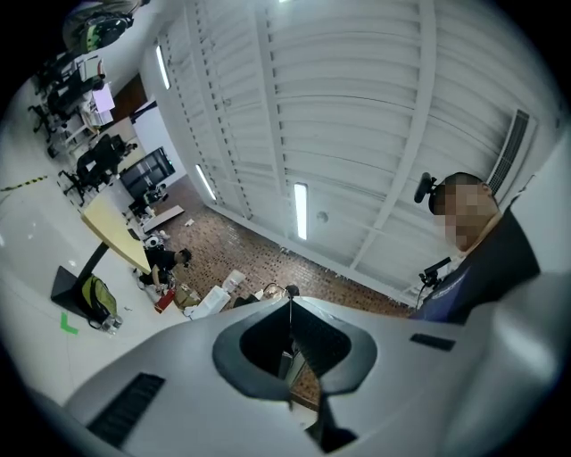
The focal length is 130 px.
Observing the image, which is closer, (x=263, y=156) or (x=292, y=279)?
(x=263, y=156)

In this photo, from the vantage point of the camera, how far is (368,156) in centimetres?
141.1

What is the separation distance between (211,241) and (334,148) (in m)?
3.840

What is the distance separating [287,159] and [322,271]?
232.0 cm

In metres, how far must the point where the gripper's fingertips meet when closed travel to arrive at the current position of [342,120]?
1.896

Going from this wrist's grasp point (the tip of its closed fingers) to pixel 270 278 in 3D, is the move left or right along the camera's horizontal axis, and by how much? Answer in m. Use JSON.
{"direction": "left", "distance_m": 0.392}

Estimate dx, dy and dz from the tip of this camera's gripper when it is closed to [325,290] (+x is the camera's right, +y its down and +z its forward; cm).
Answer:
(72.7, 115.1, 242.2)

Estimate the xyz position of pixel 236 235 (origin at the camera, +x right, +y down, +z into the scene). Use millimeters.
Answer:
(-1485, 133, 3743)

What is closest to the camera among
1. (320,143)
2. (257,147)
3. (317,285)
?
(320,143)

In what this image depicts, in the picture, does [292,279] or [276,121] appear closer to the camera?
[276,121]

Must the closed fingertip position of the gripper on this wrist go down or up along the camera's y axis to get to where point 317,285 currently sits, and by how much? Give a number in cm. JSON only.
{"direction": "down", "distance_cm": 106.4}

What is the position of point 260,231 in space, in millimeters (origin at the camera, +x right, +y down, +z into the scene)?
(-794, 29, 3722)

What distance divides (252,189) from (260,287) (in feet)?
7.720

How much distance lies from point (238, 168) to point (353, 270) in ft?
11.515

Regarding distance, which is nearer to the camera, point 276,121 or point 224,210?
point 276,121

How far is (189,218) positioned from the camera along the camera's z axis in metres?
4.473

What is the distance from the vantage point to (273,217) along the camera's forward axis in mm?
3577

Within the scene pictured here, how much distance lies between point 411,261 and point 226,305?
12.064 feet

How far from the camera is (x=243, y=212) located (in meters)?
3.983

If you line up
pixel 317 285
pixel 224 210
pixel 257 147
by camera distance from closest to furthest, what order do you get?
pixel 257 147 → pixel 317 285 → pixel 224 210

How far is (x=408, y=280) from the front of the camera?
2.157m

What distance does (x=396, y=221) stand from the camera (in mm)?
1706

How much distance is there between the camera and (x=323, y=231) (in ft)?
9.316

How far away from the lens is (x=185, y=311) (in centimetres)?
198.5

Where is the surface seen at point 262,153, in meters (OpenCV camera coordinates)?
(-0.475, -1.417, 2.275)

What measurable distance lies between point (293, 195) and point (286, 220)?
2.156ft

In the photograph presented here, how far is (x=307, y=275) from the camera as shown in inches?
109.79
